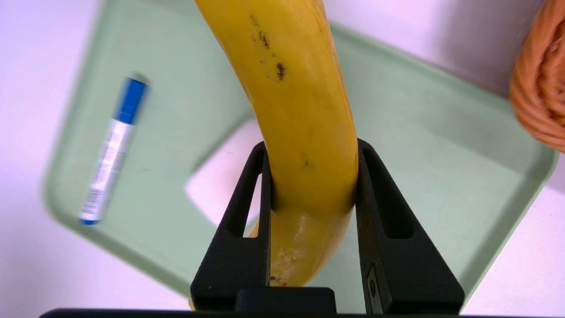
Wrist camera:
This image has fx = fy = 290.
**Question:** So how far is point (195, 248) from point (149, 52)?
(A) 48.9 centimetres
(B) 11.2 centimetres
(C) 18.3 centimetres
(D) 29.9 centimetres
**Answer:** (C) 18.3 centimetres

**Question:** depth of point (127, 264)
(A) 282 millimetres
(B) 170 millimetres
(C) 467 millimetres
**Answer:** (A) 282 millimetres

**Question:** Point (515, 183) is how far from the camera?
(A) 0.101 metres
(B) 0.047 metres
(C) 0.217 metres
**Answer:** (C) 0.217 metres

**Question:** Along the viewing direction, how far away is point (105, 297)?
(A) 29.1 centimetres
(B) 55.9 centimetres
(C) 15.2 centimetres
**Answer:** (A) 29.1 centimetres

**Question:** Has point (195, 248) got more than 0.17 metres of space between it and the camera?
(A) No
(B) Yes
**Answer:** (B) Yes

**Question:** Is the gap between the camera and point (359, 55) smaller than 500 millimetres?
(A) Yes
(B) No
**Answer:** (A) Yes

